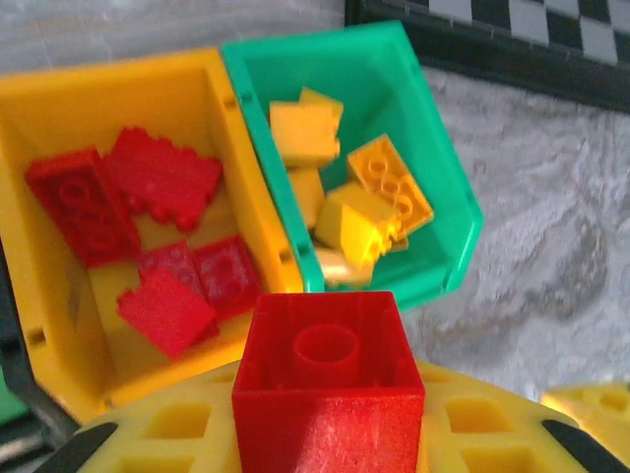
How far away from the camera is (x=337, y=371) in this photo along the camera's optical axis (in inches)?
2.75

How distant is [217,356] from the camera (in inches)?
8.28

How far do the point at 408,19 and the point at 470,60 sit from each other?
0.259 feet

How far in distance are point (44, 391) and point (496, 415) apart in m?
0.184

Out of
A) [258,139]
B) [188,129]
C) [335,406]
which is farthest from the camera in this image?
[188,129]

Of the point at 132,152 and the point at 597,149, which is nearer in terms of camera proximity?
the point at 132,152

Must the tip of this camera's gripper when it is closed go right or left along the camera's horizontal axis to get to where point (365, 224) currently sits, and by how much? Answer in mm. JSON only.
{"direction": "right", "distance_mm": 26}

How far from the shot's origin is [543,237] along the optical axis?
0.345 m

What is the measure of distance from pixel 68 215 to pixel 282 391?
19.9 cm

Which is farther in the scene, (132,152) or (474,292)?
(474,292)

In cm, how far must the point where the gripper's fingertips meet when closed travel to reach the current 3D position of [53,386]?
14.0

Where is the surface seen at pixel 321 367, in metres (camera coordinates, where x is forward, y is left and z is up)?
(0.070, 0.000, -0.024)

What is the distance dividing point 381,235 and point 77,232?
0.570 ft

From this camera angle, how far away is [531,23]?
33.8cm

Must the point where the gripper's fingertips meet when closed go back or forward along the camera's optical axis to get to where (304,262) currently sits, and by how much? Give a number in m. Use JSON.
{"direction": "forward", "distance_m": 0.106}

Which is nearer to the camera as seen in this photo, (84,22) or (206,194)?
(206,194)

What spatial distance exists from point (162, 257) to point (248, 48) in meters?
0.132

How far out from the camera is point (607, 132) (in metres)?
0.395

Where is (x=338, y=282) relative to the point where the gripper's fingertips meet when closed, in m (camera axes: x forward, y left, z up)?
(0.156, -0.010, 0.006)

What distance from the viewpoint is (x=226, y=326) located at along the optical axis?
0.806 ft

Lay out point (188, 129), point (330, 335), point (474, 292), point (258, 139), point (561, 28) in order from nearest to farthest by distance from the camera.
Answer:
point (330, 335) < point (258, 139) < point (188, 129) < point (474, 292) < point (561, 28)

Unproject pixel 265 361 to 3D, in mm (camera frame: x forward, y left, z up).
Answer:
(75, 11, -24)

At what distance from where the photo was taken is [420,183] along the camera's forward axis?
0.265m

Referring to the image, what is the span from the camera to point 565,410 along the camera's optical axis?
0.620 ft

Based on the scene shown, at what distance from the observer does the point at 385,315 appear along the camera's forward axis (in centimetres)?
8.0

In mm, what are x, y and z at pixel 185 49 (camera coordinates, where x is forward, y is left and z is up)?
(292, 102, 142)

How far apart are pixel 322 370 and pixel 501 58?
362mm
